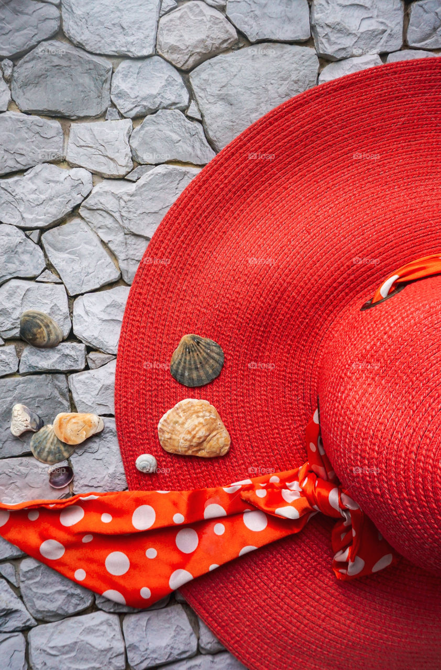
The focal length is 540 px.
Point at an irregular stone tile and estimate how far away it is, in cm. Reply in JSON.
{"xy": [250, 85], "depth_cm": 36.0}
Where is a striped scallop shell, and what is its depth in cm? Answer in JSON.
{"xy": [196, 361], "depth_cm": 32.5}
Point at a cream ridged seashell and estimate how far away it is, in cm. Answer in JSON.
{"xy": [194, 430], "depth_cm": 32.3}
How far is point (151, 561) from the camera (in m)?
0.331
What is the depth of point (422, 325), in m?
0.256
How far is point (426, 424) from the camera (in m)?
0.241
